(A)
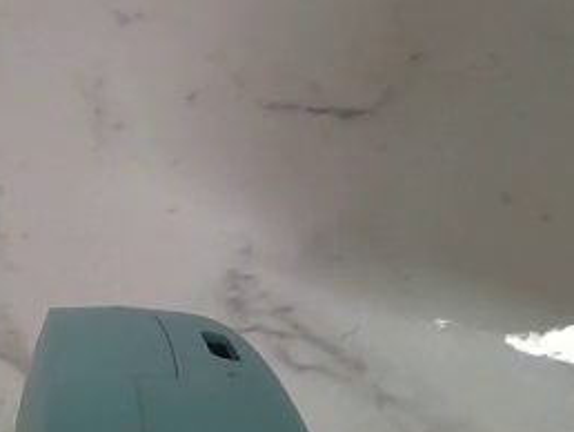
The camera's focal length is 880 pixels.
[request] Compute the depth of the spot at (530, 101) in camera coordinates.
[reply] 100 mm
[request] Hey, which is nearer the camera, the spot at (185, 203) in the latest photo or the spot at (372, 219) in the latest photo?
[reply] the spot at (372, 219) in the latest photo
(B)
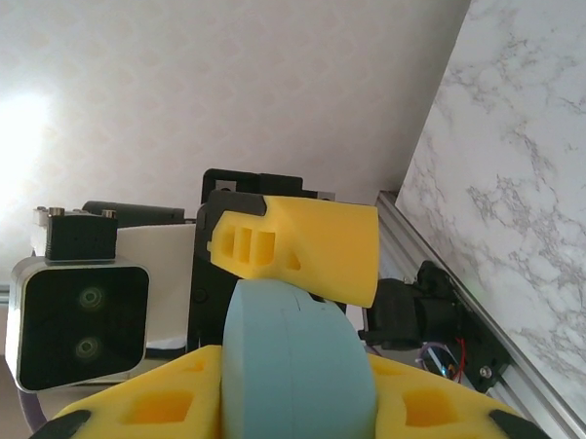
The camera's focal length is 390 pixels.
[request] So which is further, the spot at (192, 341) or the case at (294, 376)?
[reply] the spot at (192, 341)
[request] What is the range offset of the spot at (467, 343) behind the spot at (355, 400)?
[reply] 438 mm
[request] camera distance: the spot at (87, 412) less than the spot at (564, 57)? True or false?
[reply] true
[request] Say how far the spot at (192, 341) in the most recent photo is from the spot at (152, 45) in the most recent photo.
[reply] 530 mm
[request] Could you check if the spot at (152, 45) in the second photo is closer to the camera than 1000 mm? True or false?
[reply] true
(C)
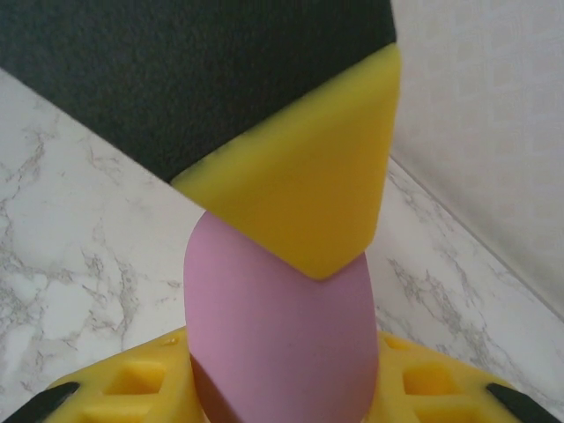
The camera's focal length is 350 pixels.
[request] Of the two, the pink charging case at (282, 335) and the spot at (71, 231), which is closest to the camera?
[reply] the pink charging case at (282, 335)
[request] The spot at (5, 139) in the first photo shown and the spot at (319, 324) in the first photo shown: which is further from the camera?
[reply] the spot at (5, 139) in the first photo shown
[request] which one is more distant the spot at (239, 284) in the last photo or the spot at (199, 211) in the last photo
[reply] the spot at (199, 211) in the last photo
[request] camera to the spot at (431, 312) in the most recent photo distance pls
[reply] 420 mm
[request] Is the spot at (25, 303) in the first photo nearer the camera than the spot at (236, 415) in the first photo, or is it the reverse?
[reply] the spot at (236, 415) in the first photo
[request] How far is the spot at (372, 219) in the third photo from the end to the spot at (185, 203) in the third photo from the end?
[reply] 36 mm
